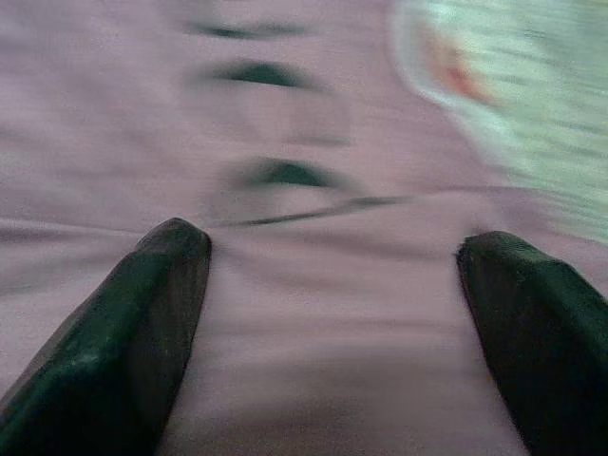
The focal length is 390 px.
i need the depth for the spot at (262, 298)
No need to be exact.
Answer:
10 centimeters
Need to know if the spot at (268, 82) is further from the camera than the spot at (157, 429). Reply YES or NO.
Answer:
YES
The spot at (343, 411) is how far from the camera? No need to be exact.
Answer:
8 centimeters
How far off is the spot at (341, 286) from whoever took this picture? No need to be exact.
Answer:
10 centimeters
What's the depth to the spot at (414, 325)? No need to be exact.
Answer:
9 centimeters
